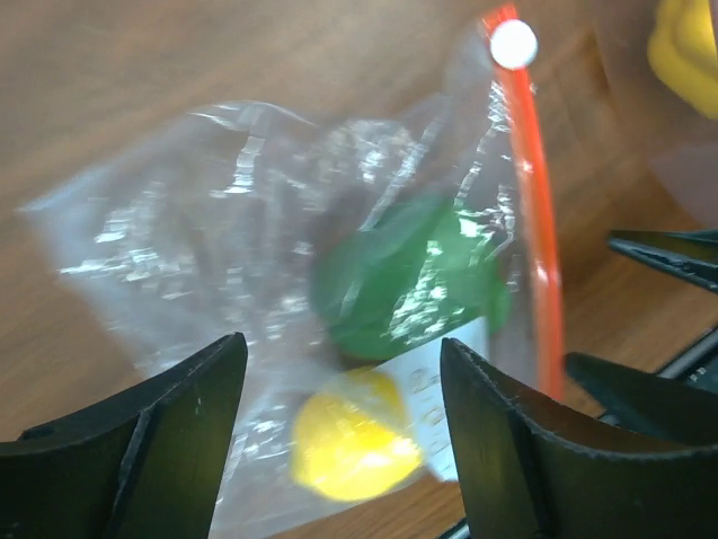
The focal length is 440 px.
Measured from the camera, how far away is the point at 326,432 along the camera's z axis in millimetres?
217

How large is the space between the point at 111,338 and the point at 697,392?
0.288m

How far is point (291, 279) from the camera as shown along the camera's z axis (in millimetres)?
248

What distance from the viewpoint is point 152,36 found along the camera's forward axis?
0.668 feet

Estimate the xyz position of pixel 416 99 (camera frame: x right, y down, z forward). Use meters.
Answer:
(0.031, -0.091, 0.234)

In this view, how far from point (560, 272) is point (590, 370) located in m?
0.097

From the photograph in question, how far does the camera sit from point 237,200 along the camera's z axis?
0.231 m

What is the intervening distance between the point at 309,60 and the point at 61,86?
11.5 cm

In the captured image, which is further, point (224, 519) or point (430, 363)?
point (224, 519)

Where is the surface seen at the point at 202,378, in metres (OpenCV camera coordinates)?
(-0.038, 0.026, 0.107)

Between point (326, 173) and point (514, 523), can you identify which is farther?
point (326, 173)

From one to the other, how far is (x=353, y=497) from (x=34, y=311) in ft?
0.622

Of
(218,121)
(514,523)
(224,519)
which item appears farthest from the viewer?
(224,519)

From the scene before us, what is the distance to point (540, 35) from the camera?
0.237m

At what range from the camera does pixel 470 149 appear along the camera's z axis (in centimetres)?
24.7

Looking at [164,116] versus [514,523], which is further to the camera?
[164,116]

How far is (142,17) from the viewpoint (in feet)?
0.659

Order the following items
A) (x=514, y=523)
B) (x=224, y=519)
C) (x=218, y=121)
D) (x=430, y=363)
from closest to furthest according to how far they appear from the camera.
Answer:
(x=514, y=523) < (x=430, y=363) < (x=218, y=121) < (x=224, y=519)

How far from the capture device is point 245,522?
28.6 centimetres

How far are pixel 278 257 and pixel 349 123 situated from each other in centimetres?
8.1

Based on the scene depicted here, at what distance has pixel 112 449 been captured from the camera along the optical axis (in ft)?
0.223

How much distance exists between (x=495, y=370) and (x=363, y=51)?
18.0 centimetres

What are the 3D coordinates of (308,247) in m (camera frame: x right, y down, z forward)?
(-0.028, -0.012, 0.244)
